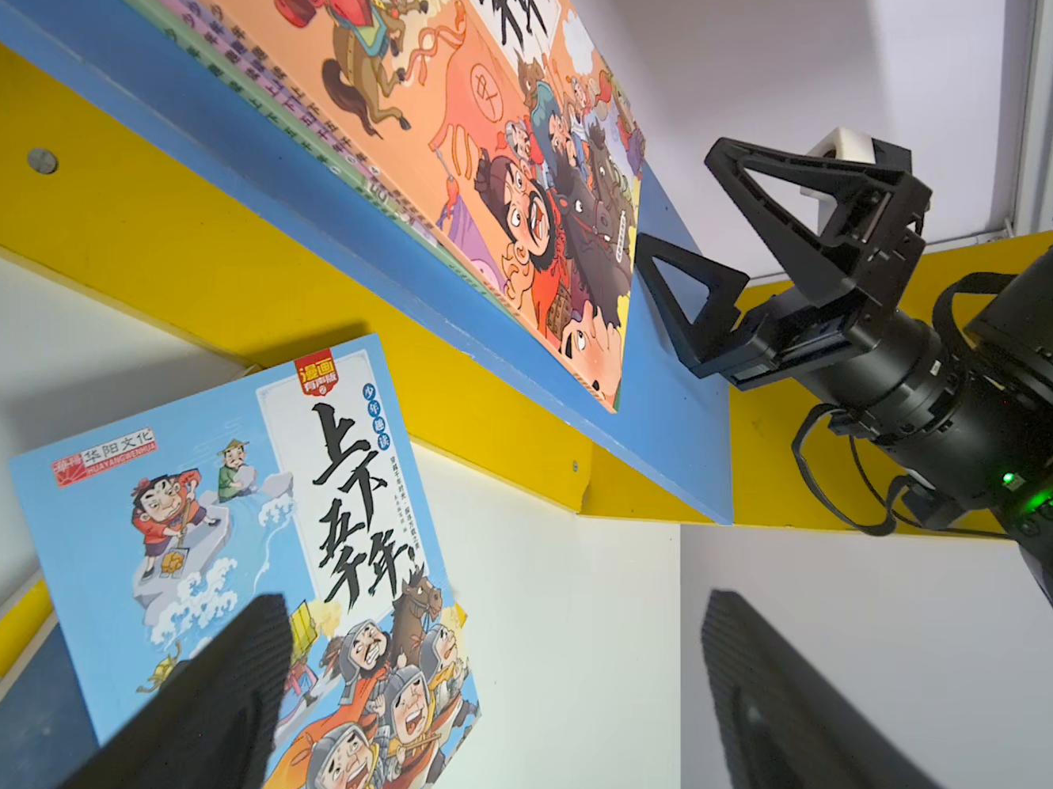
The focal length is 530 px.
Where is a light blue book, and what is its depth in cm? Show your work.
Location: (257, 547)
Edge pixels: (73, 671), (442, 558)
Size in the image = √((442 - 73)² + (671 - 558)²) = 386 px
Actual size ≈ 17.9 cm
Depth = focal length × actual size / size in the image = 530 × 17.9 / 386 = 24.6 cm
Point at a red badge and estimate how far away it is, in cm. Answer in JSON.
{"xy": [316, 376], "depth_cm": 28.1}
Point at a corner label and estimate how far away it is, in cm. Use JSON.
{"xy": [105, 457], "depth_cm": 20.1}
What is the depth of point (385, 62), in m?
0.156
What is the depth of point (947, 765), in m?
0.528
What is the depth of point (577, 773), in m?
0.450
